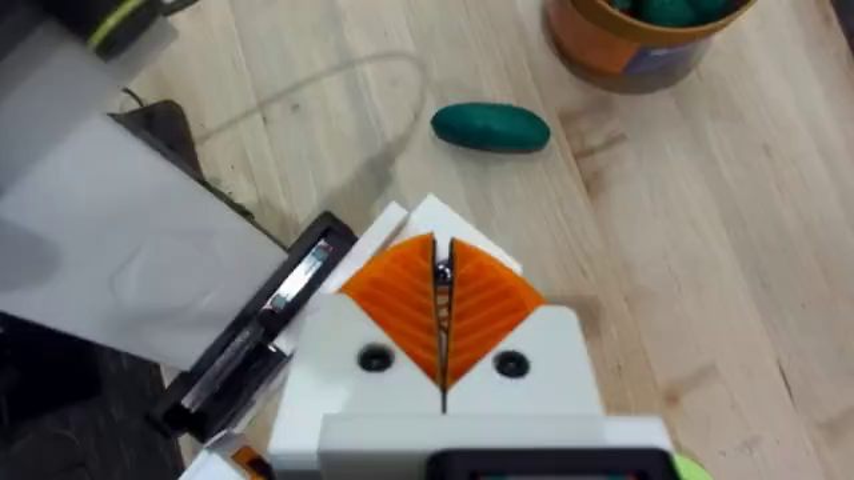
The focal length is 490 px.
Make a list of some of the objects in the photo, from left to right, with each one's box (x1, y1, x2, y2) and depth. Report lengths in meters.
- dark green oval object: [431, 103, 550, 153], 0.372 m
- orange plastic container: [546, 0, 755, 80], 0.343 m

